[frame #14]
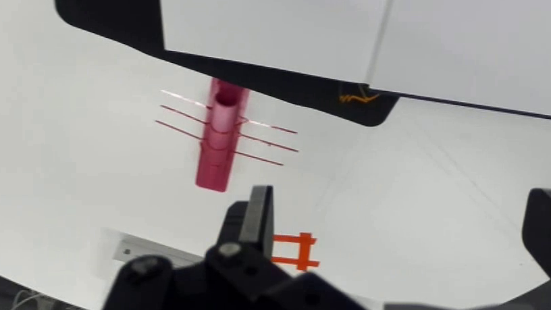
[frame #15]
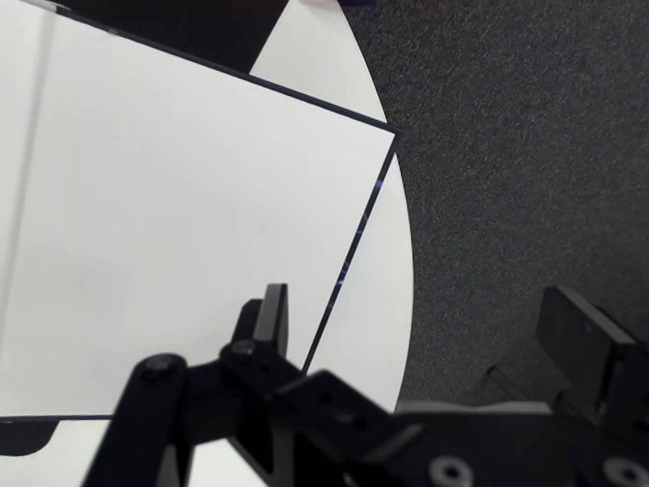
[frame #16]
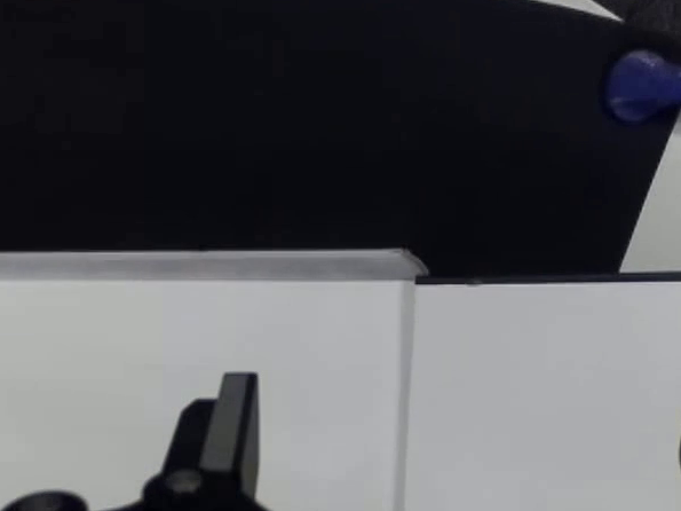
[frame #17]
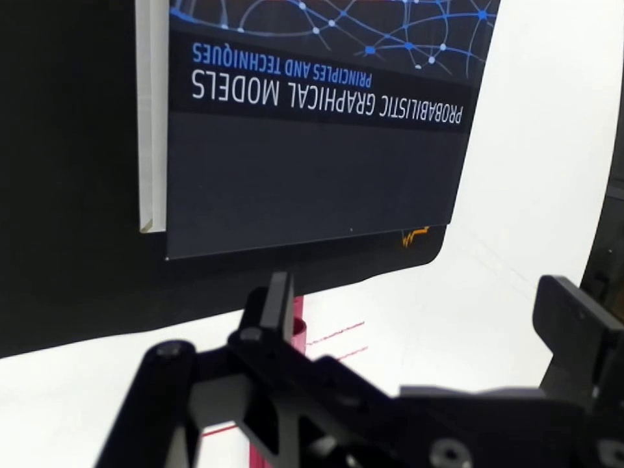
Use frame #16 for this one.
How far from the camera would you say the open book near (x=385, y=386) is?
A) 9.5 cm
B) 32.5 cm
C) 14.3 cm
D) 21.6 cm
B)
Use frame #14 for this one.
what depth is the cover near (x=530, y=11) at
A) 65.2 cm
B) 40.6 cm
B)
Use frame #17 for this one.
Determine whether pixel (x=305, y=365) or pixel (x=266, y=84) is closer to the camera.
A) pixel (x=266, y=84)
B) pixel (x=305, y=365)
B)
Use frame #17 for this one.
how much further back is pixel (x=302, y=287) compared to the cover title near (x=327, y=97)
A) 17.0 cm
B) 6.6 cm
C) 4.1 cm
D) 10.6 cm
D)
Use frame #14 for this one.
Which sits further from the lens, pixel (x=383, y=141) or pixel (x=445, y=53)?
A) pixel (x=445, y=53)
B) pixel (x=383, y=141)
B)
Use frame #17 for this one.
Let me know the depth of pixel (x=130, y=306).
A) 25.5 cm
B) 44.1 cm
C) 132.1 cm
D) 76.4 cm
A)
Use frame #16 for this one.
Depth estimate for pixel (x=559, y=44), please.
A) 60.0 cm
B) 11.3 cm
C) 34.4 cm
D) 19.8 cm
C)
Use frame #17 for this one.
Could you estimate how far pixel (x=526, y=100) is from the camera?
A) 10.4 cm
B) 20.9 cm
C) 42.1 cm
C)
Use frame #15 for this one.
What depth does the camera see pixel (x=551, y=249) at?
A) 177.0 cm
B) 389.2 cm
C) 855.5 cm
A)
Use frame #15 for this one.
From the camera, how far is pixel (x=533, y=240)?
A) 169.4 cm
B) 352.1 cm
A)
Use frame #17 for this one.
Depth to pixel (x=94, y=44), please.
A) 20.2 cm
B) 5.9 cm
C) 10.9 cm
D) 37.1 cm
A)
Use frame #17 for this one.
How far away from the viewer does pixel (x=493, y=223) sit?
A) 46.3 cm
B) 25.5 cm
A)
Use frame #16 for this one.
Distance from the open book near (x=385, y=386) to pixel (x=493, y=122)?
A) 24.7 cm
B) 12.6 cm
B)
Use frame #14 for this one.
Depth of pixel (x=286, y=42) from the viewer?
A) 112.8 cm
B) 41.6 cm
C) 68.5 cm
B)
